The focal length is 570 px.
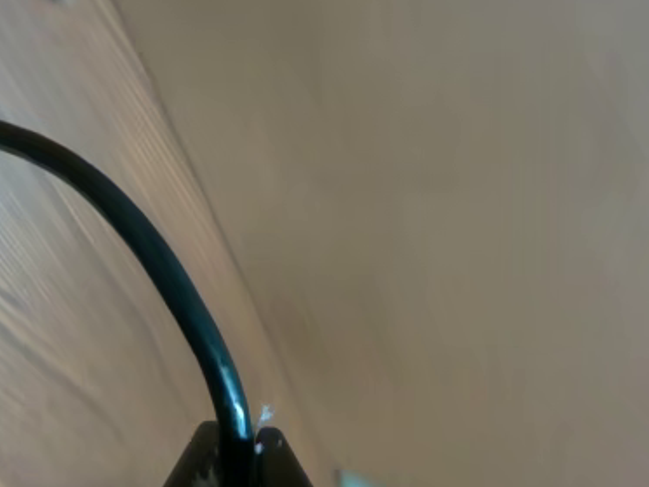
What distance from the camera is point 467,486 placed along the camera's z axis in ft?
2.80

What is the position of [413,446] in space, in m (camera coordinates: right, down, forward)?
(0.129, 0.300, 0.852)

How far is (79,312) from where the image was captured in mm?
557

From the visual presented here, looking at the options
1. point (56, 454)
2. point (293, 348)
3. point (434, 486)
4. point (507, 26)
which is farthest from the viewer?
point (434, 486)

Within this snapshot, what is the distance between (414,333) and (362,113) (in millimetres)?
283

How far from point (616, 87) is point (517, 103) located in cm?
6.2

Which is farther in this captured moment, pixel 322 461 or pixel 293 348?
pixel 322 461

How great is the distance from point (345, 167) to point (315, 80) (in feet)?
0.30

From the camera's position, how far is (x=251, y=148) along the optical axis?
1.964 feet

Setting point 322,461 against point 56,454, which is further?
point 322,461

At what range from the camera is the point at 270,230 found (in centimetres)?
67.6

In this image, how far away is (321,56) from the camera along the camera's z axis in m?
0.48

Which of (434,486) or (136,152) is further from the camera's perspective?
(434,486)

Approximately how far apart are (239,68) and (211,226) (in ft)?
0.78

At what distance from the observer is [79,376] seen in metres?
0.57

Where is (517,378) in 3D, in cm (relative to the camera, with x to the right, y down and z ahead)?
(20.5, 14.5, 63.5)

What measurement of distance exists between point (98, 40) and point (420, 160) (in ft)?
1.09

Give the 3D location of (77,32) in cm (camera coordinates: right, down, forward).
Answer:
(-23.7, -20.4, 51.9)

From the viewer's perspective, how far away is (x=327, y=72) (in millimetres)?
489

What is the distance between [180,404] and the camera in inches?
27.52

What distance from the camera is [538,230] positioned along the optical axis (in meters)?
0.50

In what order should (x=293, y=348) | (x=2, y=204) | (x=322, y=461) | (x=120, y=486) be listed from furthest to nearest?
(x=322, y=461), (x=293, y=348), (x=120, y=486), (x=2, y=204)

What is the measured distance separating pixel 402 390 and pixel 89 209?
1.518ft
